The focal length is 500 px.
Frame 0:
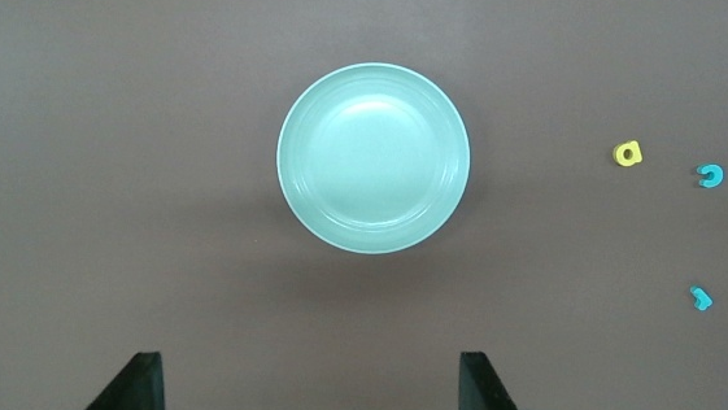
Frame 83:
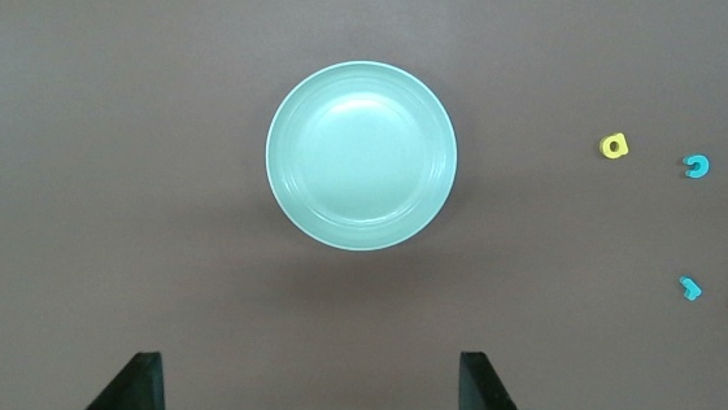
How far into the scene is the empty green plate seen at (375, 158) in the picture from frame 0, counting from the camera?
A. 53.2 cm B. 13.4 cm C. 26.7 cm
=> A
